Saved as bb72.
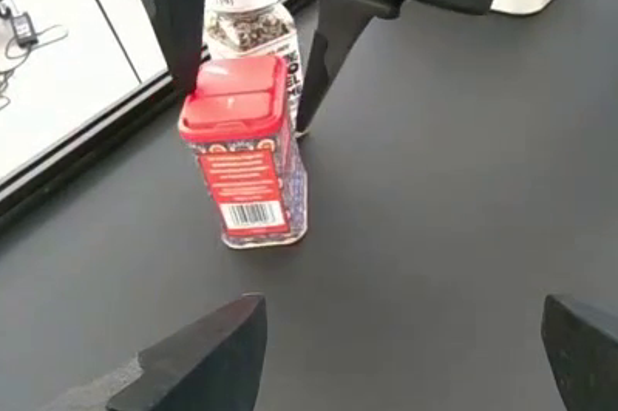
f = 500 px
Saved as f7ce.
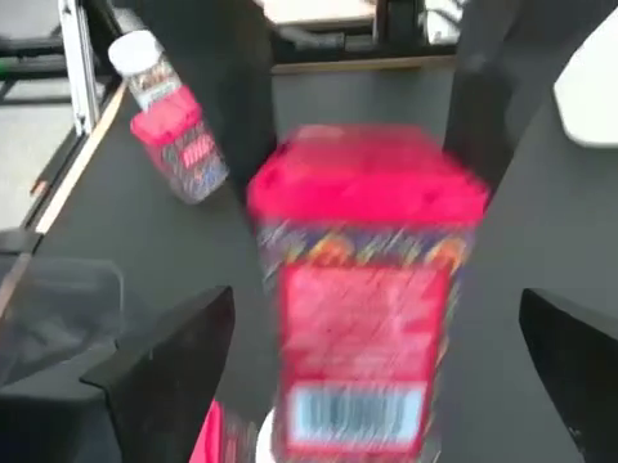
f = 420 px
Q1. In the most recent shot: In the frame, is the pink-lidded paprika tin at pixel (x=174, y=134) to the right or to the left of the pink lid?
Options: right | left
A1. left

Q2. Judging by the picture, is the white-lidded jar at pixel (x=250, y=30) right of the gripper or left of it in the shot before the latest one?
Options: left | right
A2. left

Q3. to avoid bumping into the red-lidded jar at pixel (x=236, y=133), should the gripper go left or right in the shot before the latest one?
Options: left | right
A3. right

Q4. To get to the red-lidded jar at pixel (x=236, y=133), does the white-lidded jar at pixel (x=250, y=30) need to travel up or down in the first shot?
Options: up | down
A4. down

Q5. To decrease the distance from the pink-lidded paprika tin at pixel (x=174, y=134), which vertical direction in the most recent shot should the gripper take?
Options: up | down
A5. up

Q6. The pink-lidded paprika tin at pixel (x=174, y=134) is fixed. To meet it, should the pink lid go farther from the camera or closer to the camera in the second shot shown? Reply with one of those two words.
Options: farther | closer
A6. farther

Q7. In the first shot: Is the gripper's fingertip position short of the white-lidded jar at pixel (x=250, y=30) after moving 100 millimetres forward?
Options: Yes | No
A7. Yes

